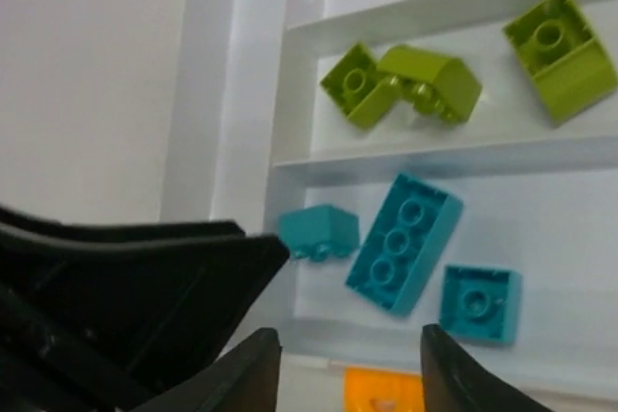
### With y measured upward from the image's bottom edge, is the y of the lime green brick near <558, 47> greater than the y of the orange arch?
Yes

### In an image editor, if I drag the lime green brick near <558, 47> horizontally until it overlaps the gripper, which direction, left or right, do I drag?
Left

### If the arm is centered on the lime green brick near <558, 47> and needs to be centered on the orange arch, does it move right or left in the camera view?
Left

